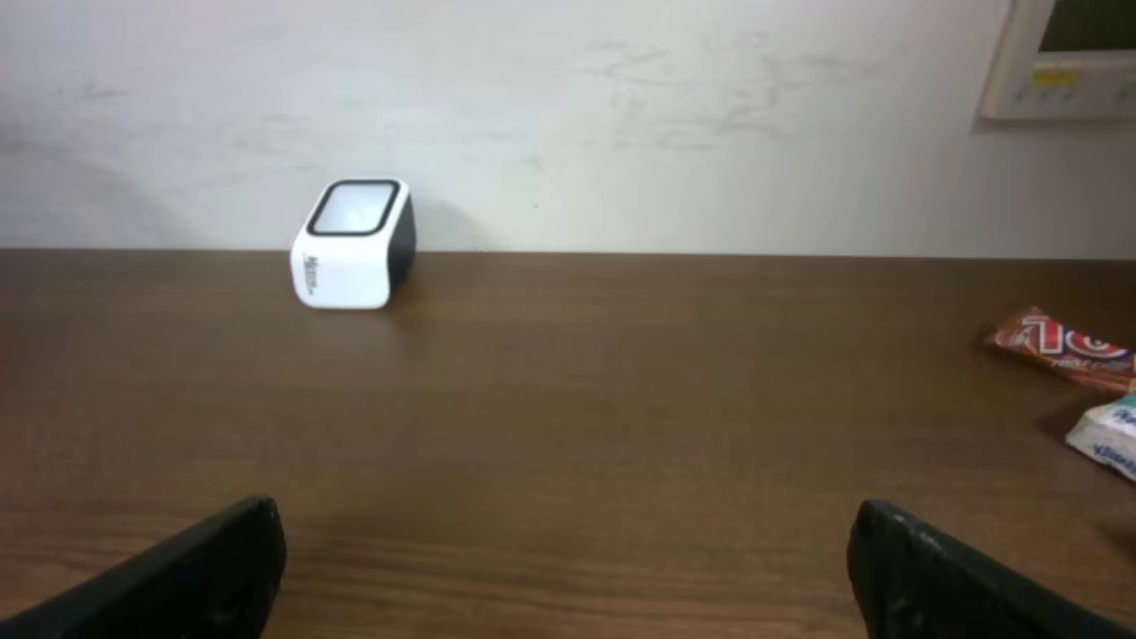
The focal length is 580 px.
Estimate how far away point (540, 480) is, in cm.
33.7
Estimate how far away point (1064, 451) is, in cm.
34.6
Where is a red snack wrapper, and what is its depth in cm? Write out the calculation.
Position in the image: (1083, 357)
Opposite edges: (1058, 373), (1076, 332)
Size in pixels = sqrt((1076 - 1058)**2 + (373 - 332)**2) = 45 px
True size ~ 3.1 cm
Depth = focal length * true size / size in pixels = 580 * 3.1 / 45 = 40.0 cm
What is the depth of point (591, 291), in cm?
55.1
